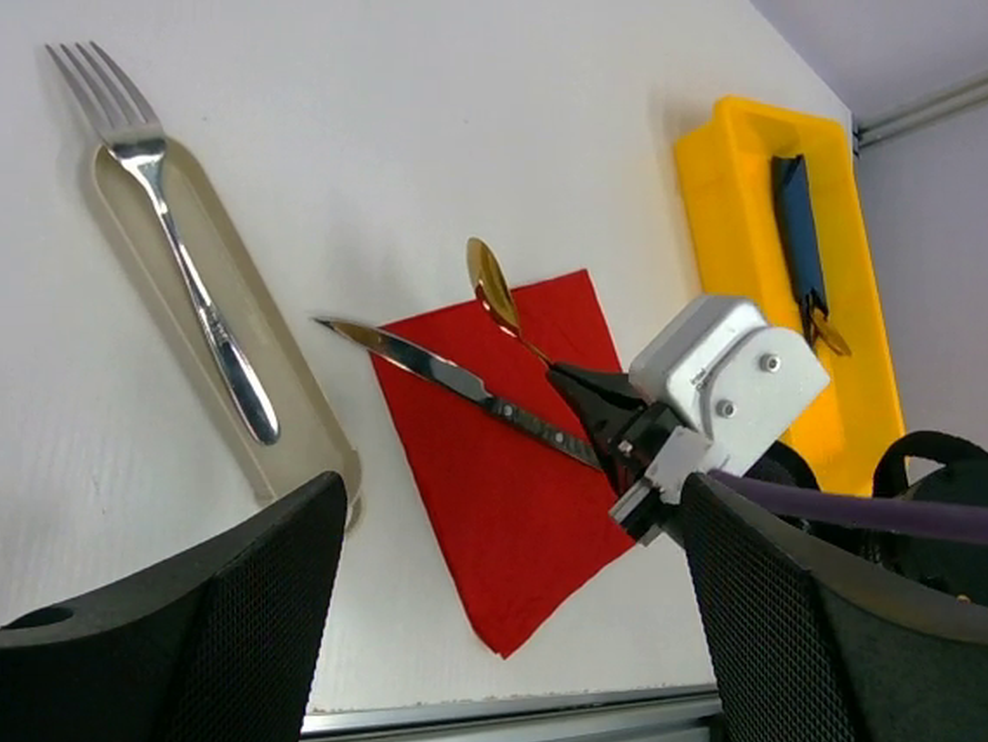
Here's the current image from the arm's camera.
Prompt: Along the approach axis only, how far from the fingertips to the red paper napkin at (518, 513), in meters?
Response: Approx. 0.144 m

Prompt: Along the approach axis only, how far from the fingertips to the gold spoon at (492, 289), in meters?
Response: Approx. 0.175 m

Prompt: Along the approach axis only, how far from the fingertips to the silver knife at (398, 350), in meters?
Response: Approx. 0.189 m

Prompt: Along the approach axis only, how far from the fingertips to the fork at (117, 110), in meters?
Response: Approx. 0.207 m

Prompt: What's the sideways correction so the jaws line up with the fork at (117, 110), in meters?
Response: Left 0.171 m

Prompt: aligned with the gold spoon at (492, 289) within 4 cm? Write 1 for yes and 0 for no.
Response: 0

